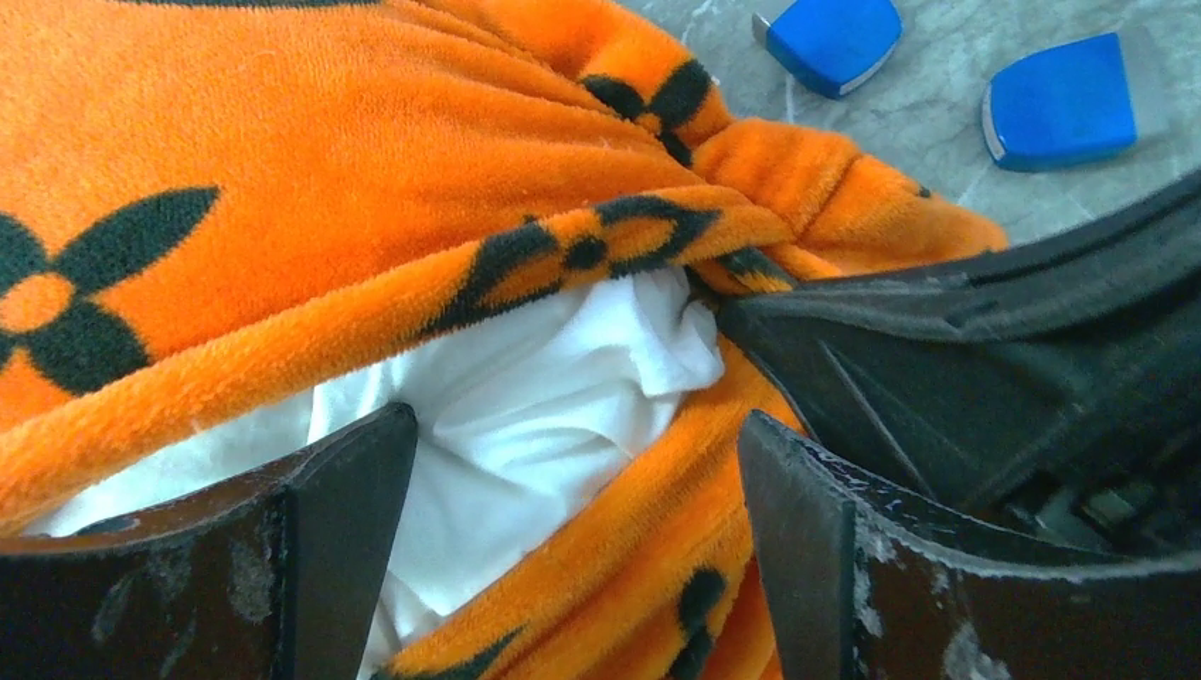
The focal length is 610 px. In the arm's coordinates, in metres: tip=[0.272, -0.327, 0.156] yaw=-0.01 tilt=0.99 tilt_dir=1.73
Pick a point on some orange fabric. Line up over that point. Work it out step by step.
Orange fabric: pixel (315, 176)
Going straight down, the gripper lands at: (573, 415)
Offset right in the image ~ -0.047 m
Offset up in the image ~ 0.051 m
Image right, in the arm's axes = (cos(yaw), sin(yaw)) = (cos(-0.01), sin(-0.01)) = (1.000, -0.010)
Image up, in the arm's axes = (-sin(yaw), cos(yaw)) = (0.010, 1.000)
Move = offset right * image right + offset up * image up = -0.047 * (1.000, -0.010) + 0.051 * (0.010, 1.000) = (-0.046, 0.051) m
Goal = tip + move = (0.272, -0.327) + (-0.046, 0.051) = (0.226, -0.276) m
Distance to move = sqrt((-0.046)**2 + 0.051**2) = 0.069 m
Lined up already (within 0.02 m)? 0.069 >= 0.02, so no
